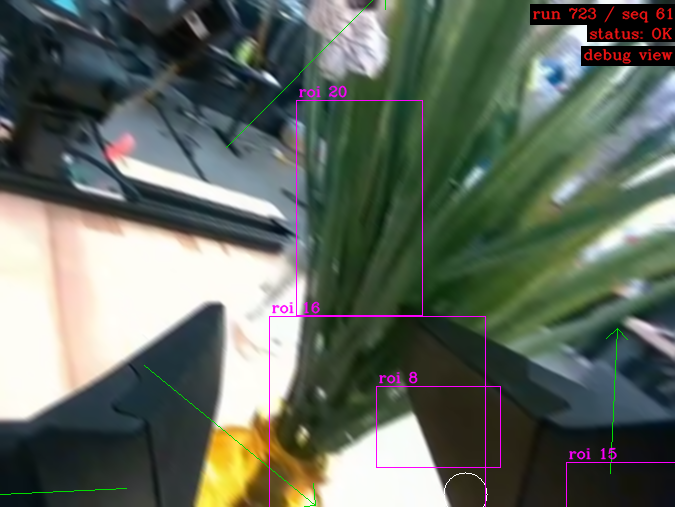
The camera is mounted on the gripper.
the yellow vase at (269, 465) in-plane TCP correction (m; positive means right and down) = [-0.014, 0.056]
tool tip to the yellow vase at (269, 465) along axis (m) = 0.013
